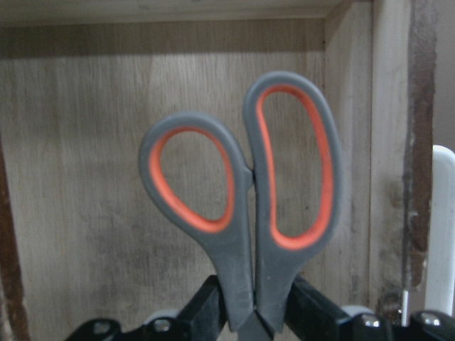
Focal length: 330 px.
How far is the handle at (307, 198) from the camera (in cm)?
13.5
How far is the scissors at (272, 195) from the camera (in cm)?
13.0
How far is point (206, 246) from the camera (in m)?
0.134
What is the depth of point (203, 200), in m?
0.196
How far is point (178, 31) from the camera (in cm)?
17.9
